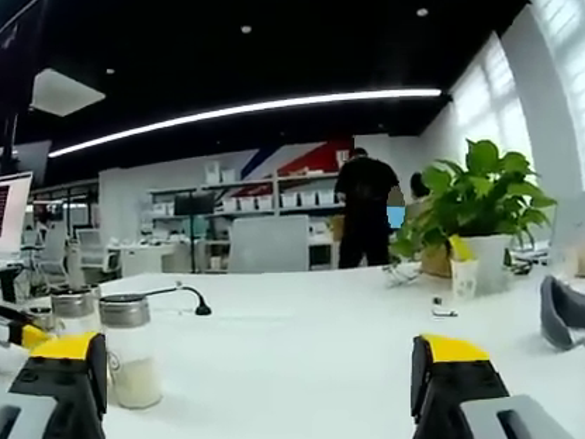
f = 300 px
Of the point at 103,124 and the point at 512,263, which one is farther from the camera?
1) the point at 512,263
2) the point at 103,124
2

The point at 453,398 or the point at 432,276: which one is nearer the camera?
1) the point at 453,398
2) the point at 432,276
1

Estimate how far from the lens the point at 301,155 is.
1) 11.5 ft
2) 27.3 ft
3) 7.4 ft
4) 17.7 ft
4

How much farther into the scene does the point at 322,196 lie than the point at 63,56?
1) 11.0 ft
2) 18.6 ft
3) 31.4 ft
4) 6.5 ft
1

